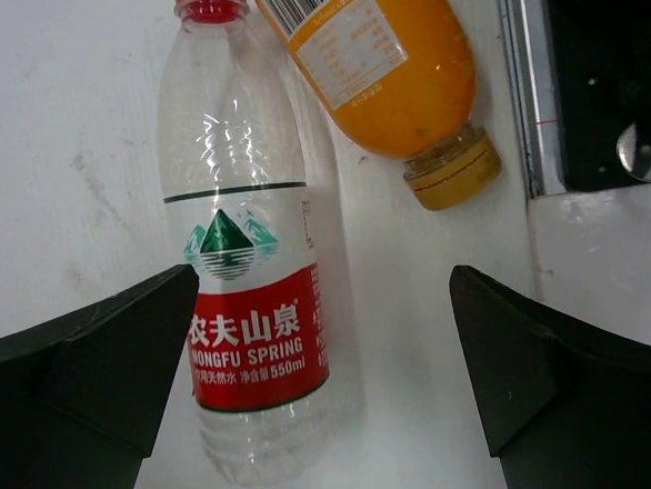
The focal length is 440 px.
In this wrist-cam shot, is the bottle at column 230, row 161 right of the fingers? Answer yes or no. No.
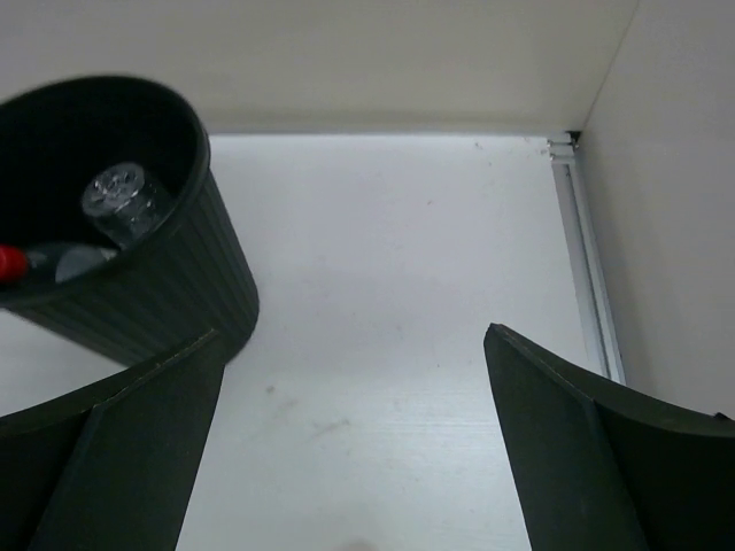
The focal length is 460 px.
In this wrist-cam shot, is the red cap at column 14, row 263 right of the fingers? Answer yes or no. No.
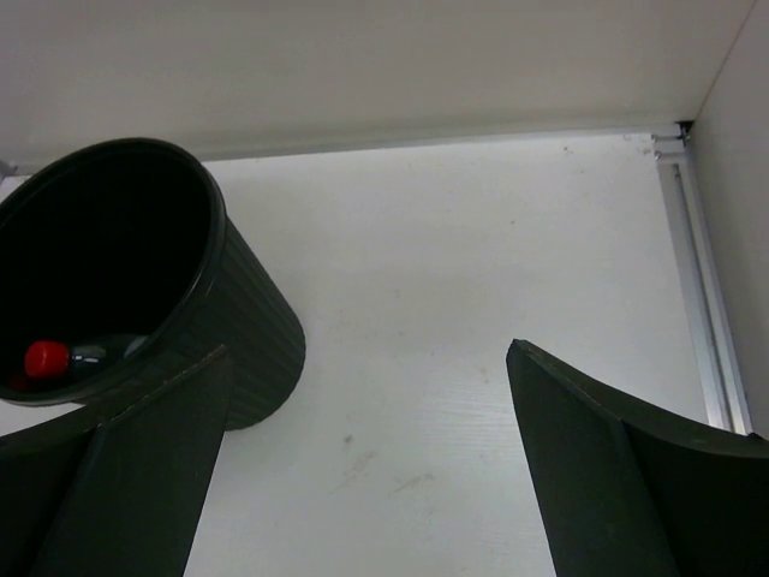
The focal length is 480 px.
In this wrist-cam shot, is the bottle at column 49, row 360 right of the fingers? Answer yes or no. No.
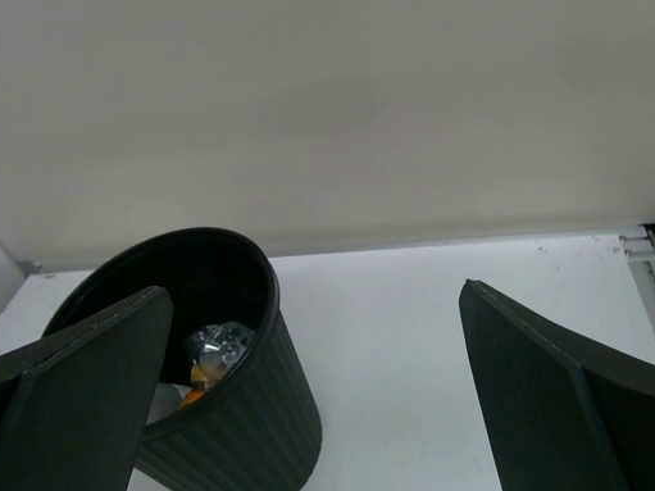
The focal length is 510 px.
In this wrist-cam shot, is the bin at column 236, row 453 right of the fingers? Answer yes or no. No.
